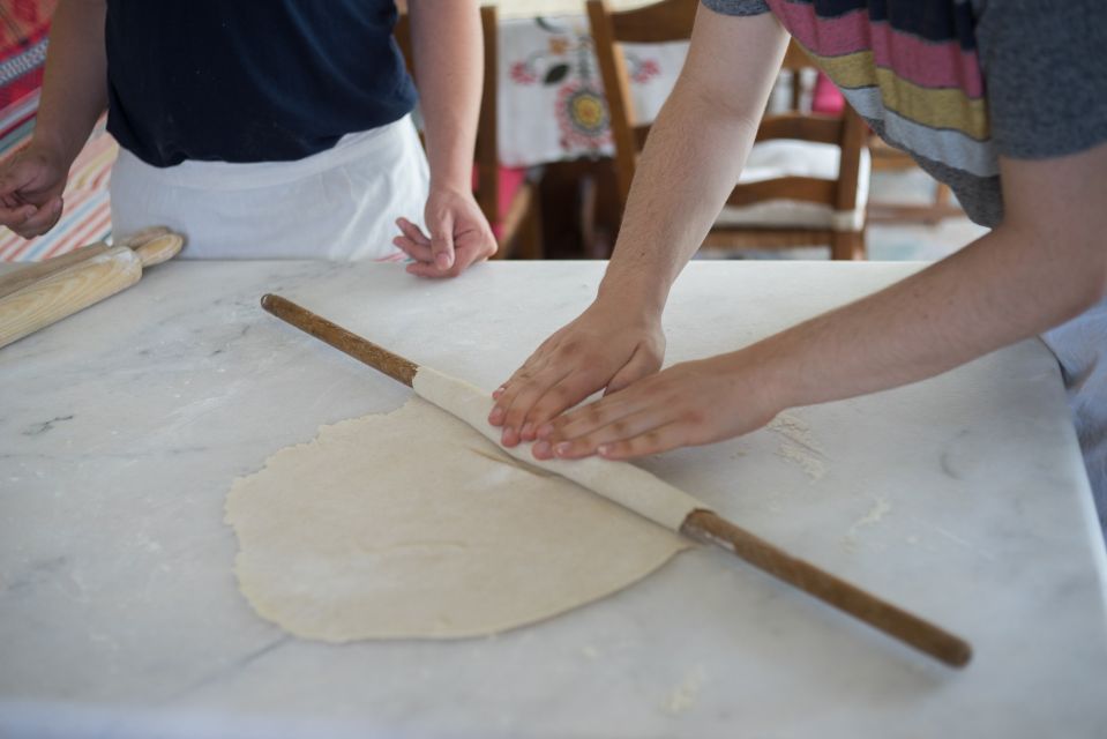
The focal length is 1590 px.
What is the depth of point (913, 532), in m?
1.162
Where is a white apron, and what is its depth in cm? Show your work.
Pixel: (282, 199)
Opposite edges: (113, 210), (425, 189)
Span in pixels = √((425 - 113)² + (210 - 189)²) = 313 px
Actual span ≈ 34.9 cm
Depth = focal length × actual span / span in pixels = 1590 × 34.9 / 313 = 177.3 cm
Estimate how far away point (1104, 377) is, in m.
1.310
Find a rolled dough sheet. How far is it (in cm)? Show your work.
Pixel: (424, 532)
Opposite edges: (226, 519), (683, 546)
Span in pixels = √((683 - 226)² + (546 - 519)²) = 458 px
Actual span ≈ 34.6 cm
Depth = focal length × actual span / span in pixels = 1590 × 34.6 / 458 = 120.1 cm
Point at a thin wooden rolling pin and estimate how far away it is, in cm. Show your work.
Pixel: (694, 520)
Opposite edges: (261, 300), (965, 658)
Span in pixels = √((965 - 261)² + (658 - 300)²) = 790 px
Actual span ≈ 55.3 cm
Depth = focal length × actual span / span in pixels = 1590 × 55.3 / 790 = 111.3 cm
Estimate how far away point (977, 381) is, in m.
1.330
